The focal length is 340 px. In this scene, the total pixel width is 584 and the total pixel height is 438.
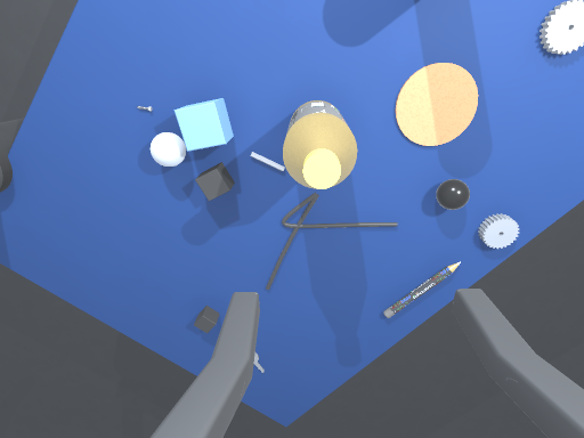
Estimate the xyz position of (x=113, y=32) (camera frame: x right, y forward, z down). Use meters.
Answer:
(-0.208, 0.400, -0.218)

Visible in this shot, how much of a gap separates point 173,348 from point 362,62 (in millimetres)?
545

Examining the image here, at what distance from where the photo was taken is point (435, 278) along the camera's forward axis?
20.13 inches

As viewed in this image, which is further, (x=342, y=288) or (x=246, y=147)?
(x=342, y=288)

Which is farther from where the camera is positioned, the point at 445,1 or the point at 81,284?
the point at 81,284

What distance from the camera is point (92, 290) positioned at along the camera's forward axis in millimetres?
561

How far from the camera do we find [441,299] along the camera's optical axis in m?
0.539

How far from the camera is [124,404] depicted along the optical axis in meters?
1.740

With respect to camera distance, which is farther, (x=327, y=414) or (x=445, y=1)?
(x=327, y=414)

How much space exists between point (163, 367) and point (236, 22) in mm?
1631

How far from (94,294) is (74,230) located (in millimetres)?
118

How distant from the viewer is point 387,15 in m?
0.382

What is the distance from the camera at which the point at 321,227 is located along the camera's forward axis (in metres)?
0.489

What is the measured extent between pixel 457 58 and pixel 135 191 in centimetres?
44.7

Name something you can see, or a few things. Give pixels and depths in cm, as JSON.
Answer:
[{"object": "ball", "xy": [453, 194], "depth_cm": 42.7}, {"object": "coaster", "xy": [436, 104], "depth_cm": 41.5}, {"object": "block", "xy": [204, 124], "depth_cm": 39.3}, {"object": "bottle", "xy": [321, 138], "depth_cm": 29.0}]

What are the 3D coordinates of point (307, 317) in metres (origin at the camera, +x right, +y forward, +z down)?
(0.025, 0.566, 0.163)

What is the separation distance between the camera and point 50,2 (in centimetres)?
100.5

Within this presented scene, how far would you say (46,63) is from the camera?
1.075m
